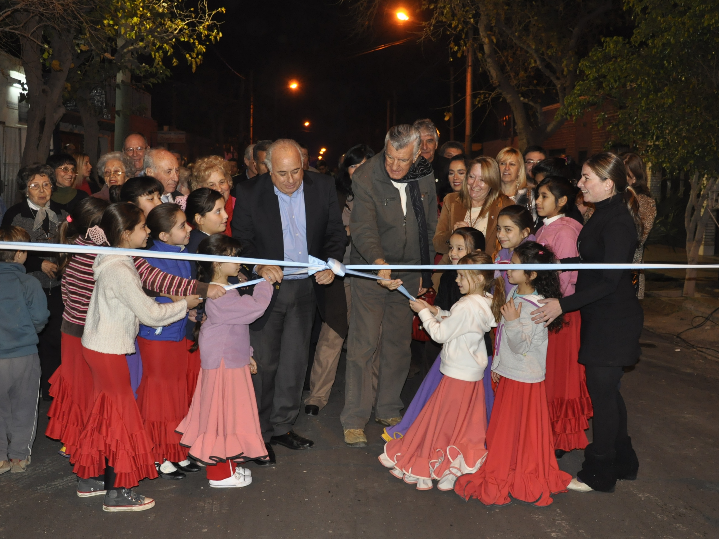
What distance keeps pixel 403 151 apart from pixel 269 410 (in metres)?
2.09

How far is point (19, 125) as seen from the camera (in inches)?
680

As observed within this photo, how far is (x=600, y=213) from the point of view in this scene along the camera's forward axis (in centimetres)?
418

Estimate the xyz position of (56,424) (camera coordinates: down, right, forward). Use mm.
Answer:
(969, -1894, 4244)

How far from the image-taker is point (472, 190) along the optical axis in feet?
19.3

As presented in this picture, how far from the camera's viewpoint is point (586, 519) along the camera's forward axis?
12.9 ft

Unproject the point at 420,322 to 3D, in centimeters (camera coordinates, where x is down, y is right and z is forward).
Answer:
(45, 51, 584)

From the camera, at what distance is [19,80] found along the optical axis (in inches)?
669

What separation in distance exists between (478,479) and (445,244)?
2.43 m

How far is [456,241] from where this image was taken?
469 cm

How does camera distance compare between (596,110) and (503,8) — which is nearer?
(503,8)

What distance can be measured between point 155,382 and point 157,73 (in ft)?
36.8

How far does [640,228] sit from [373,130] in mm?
71936

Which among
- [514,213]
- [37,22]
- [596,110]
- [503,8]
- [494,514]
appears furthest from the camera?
[596,110]

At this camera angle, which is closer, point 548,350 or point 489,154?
point 548,350

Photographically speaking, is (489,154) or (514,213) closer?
(514,213)

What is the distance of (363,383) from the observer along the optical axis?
203 inches

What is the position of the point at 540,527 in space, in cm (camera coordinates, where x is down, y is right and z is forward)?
(142, 99, 381)

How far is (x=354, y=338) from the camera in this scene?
522 cm

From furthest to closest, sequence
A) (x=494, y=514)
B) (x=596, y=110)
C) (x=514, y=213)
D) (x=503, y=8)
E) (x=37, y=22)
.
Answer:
(x=596, y=110)
(x=503, y=8)
(x=37, y=22)
(x=514, y=213)
(x=494, y=514)

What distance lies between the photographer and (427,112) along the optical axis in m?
59.7

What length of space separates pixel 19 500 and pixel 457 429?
8.69ft

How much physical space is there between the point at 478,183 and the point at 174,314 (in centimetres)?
299
